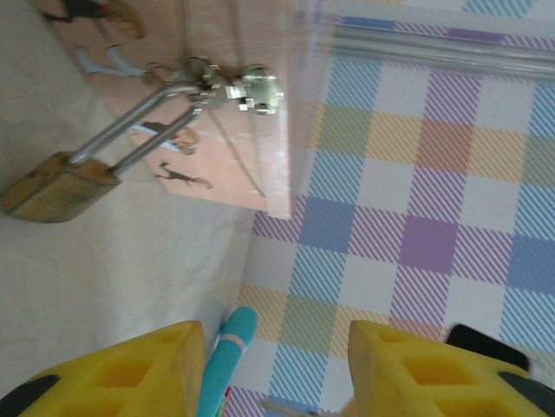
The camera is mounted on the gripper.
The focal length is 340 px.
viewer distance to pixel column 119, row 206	17.6 cm
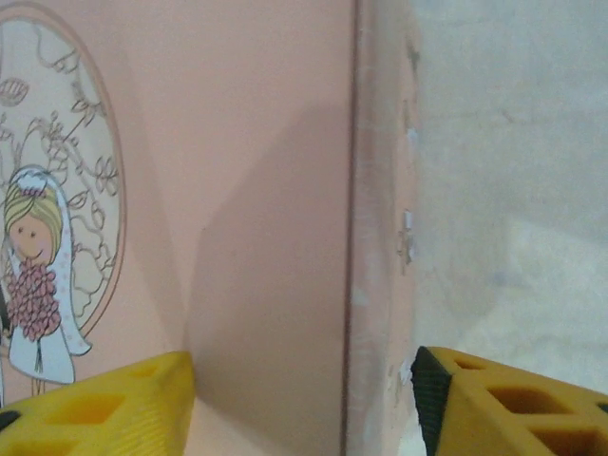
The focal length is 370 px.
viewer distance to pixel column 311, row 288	7.7 cm
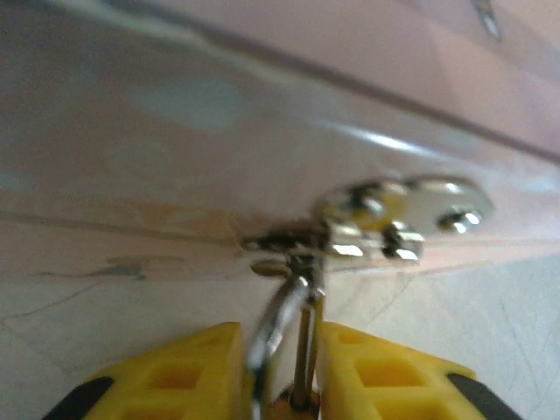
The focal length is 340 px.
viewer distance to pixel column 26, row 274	7.6 cm
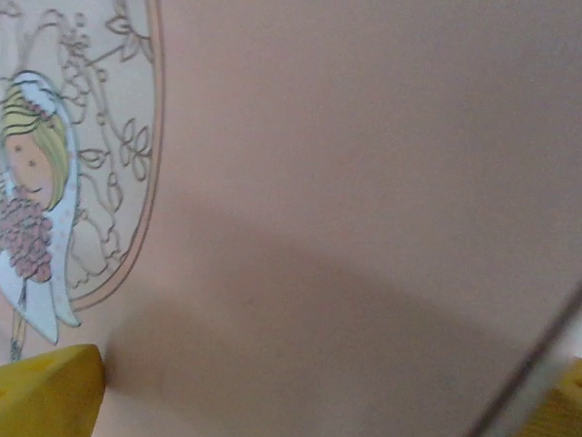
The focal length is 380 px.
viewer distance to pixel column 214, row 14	6.2 cm
